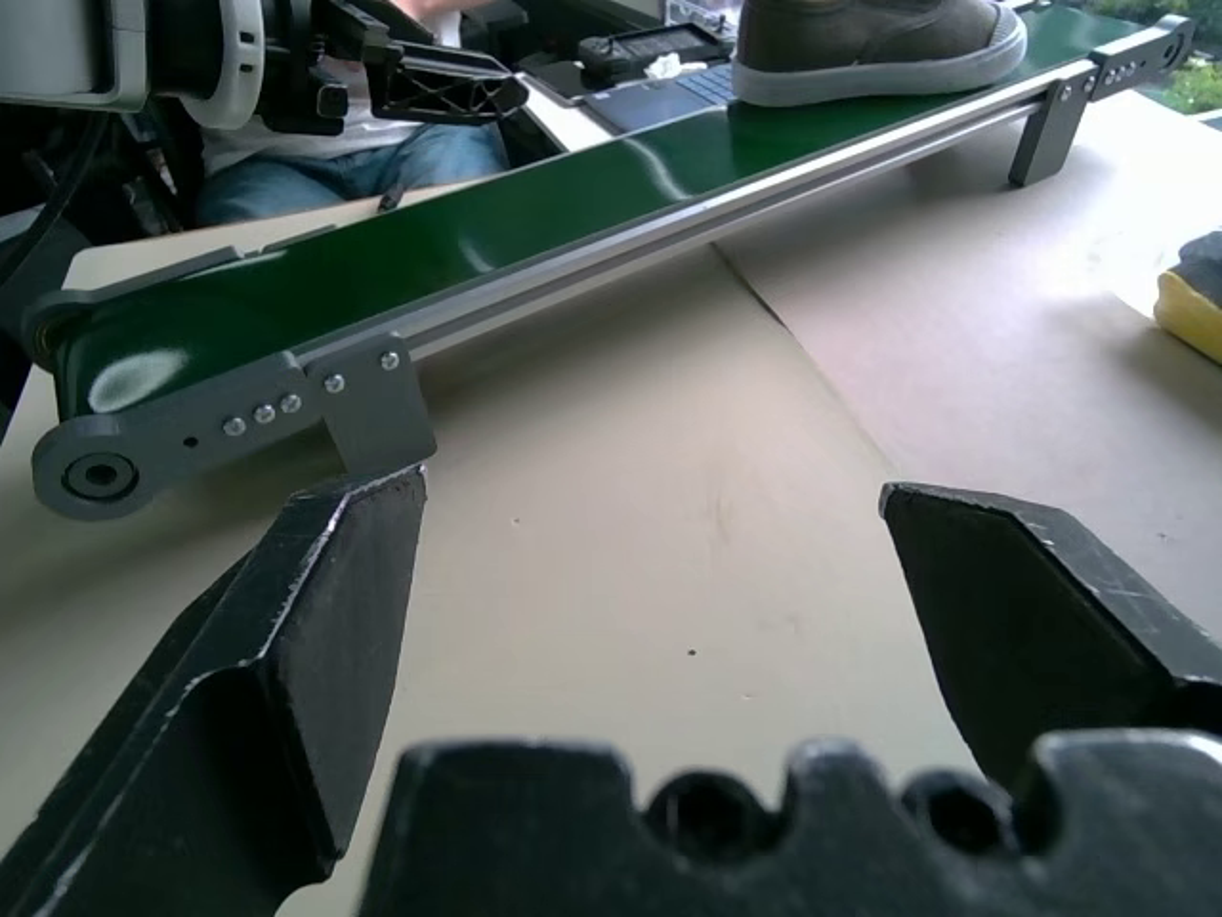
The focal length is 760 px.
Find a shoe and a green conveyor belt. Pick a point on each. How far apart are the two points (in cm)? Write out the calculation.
Shoe: at (808, 52), depth ≈ 35.9 cm
Green conveyor belt: at (163, 339), depth ≈ 26.8 cm
Gap across the image ≈ 29.8 cm
Depth gap = 35.9 − 26.8 = 9.1 cm
Total distance = √(gap across the image² + depth gap²) = √(29.8² + 9.1²) = 31.2 cm
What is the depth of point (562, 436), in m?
0.341
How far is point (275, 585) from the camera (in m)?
0.065
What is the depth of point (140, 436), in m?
0.238
